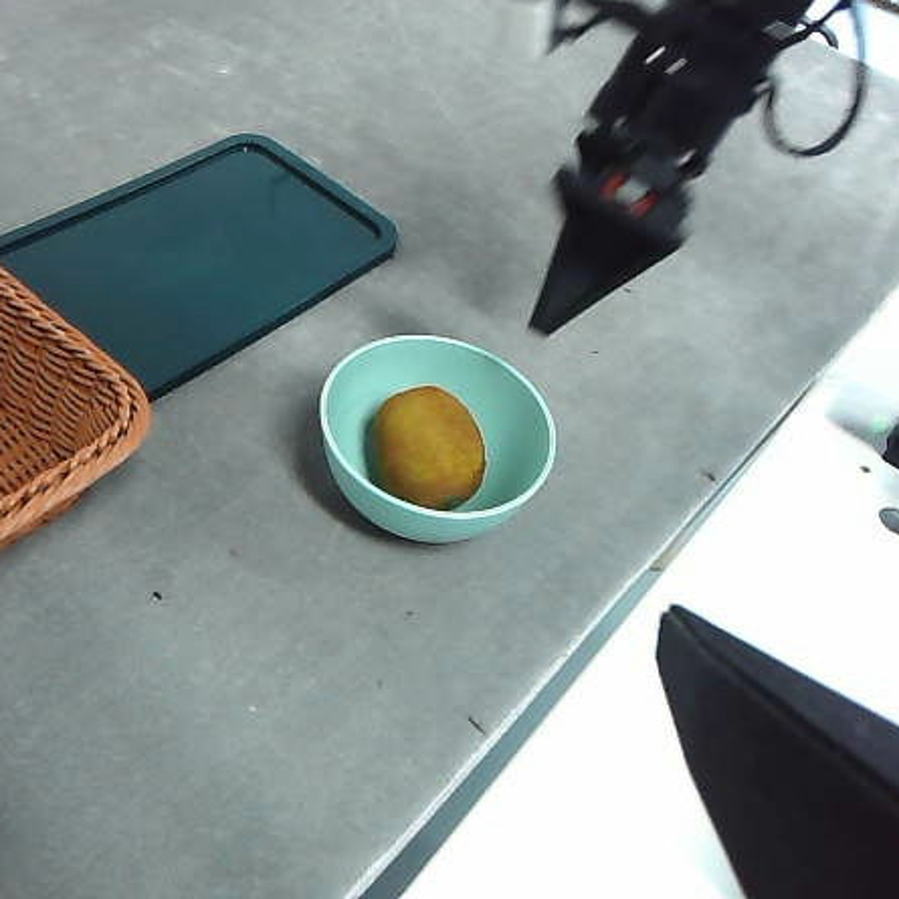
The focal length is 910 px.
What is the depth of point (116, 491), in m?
0.47
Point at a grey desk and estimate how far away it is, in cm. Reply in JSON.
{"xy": [269, 695], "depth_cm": 41.1}
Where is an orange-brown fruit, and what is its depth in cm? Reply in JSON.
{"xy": [429, 445], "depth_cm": 46.6}
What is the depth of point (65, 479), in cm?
40.0
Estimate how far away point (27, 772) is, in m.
0.38
